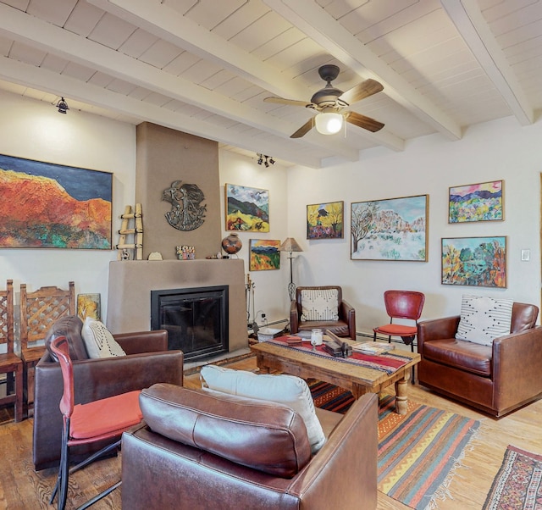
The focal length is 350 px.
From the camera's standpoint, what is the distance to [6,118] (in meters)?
3.14

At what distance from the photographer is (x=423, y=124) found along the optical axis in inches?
154

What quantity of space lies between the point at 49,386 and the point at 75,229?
1.96 metres

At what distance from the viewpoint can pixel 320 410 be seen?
6.28ft

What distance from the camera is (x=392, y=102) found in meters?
3.30

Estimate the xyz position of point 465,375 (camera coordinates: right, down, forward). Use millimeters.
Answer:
(1641, 1019, 2936)

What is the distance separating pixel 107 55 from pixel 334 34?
5.00ft

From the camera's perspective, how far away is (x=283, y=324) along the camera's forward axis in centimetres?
571

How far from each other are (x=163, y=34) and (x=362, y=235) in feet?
11.8

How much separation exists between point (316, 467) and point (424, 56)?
2708 millimetres

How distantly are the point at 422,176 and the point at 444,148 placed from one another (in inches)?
15.4

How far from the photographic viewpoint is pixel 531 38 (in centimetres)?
230

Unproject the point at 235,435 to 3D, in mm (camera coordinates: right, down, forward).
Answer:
(-107, 546, 1056)

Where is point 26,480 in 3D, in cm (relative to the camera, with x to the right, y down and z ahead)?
(-141, 130, 201)

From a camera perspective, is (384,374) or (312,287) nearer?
(384,374)

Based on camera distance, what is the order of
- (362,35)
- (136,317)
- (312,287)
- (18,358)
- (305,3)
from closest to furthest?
(305,3), (362,35), (18,358), (136,317), (312,287)

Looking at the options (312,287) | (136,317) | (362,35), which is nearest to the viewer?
(362,35)

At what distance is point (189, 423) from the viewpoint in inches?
45.7

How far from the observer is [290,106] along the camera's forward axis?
3344mm

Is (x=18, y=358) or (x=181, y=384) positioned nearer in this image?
(x=181, y=384)

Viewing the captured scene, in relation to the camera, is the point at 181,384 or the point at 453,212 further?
the point at 453,212

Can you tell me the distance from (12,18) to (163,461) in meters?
2.49

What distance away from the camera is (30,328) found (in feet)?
10.3
